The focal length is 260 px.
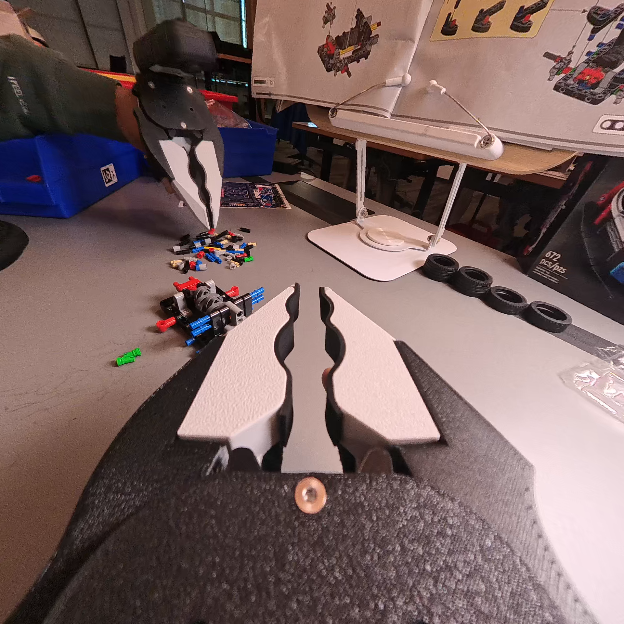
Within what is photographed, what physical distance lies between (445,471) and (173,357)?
21.7cm

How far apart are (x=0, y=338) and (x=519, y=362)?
46.1 centimetres

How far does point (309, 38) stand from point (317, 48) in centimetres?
1.8

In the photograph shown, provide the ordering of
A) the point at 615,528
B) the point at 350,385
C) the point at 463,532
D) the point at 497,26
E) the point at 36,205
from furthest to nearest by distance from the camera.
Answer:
1. the point at 36,205
2. the point at 497,26
3. the point at 615,528
4. the point at 350,385
5. the point at 463,532

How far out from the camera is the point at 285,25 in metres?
0.349

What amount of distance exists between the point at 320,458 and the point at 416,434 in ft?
0.414

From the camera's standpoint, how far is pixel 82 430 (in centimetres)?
16.8

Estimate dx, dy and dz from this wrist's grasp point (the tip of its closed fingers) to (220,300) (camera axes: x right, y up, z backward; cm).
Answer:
(-8.4, -0.4, -8.8)

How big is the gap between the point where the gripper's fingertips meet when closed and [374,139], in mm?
289

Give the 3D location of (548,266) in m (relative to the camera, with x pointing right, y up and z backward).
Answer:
(0.341, 0.065, -0.377)

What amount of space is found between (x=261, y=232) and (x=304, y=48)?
242mm

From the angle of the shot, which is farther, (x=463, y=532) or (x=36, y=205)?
(x=36, y=205)

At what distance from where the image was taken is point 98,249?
1.089ft

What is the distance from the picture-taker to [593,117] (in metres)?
0.222

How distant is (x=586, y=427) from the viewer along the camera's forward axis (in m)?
0.209

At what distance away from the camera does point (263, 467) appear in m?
0.162

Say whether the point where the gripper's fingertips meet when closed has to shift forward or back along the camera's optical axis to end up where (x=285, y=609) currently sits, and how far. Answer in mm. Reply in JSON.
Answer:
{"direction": "back", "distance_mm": 115}

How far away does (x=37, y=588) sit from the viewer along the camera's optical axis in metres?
0.042

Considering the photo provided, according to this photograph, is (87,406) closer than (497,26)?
Yes

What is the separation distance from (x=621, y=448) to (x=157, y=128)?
0.514 meters

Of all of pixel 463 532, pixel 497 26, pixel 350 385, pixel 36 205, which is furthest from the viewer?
pixel 36 205

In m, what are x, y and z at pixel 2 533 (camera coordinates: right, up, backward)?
(-0.151, -0.108, -0.128)

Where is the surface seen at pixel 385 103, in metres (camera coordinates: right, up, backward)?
(0.085, 0.243, -0.305)

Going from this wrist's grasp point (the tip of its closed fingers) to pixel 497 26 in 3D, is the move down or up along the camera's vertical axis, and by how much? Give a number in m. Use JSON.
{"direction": "up", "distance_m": 0.253}

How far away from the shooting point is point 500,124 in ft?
0.836

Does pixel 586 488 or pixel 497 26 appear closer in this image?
pixel 586 488

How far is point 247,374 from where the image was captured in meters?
0.080
